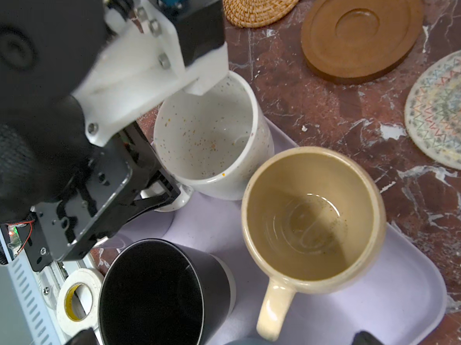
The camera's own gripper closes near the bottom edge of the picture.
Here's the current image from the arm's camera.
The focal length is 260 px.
Input: What advance is still needed to bring the fingertips level with the beige mug @ 312,203? Round it.
Output: Approximately 0.15 meters.
Input: Determine the lateral and vertical displacement of the end effector required to align it with the brown coaster @ 361,28 in the gripper's own frame. Round it.
Output: Shift it 0.14 meters to the right and 0.11 meters up.
Input: What forward advance puts the fingertips level with the brown coaster @ 361,28? Round it.
Output: About 0.24 meters, forward only.
Input: pointing line of jaws within 0.04 meters of the beige mug @ 312,203
Reply YES or NO.
Output: NO
